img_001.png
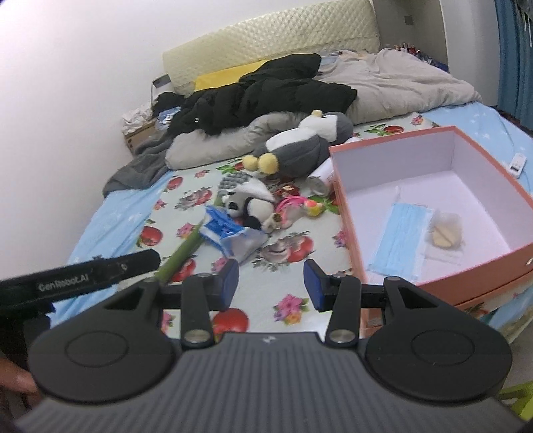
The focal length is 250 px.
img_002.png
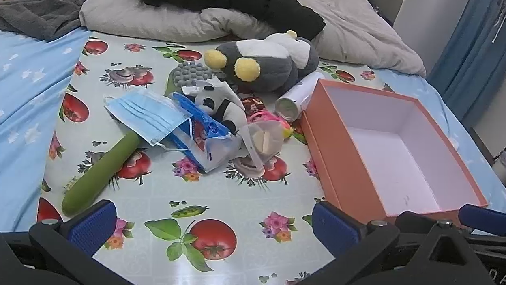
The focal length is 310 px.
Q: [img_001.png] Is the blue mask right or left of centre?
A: right
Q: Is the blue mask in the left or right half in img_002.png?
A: left
